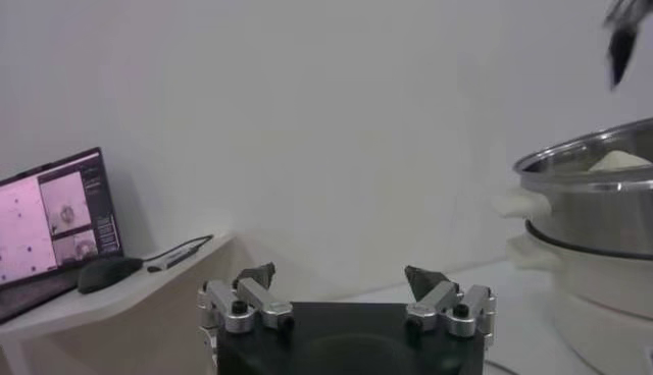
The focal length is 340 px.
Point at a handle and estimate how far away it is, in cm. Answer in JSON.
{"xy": [529, 256], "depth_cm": 36.6}
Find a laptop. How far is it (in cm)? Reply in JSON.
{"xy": [57, 218], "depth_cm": 73.9}
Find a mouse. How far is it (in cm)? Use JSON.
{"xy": [105, 271], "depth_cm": 52.4}
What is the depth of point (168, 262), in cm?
52.1
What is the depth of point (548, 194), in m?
0.33
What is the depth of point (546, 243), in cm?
34.6
